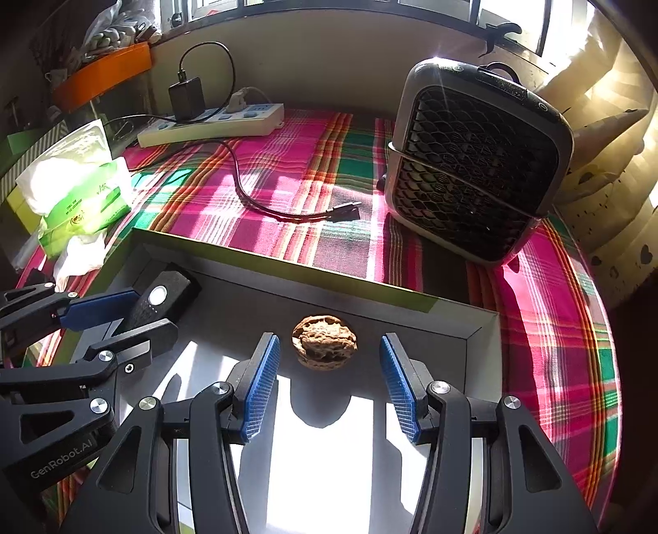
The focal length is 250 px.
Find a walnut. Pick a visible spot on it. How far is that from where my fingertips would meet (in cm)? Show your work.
Where the fingertips would meet: pixel (328, 345), depth ≈ 12.9 cm
Walnut: pixel (323, 340), depth ≈ 10.9 cm
Ahead = object depth - fingertip depth = 10.9 - 12.9 = -2.0 cm
Right of the fingertips ≈ -0.2 cm
Down from the fingertips ≈ -0.8 cm
Straight-line distance = √(ahead² + right² + down²) = √((-2.0)² + (-0.2)² + (-0.8)²) = 2.2 cm
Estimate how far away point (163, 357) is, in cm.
12.4
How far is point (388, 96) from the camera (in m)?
0.352
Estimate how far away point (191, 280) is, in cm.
13.3
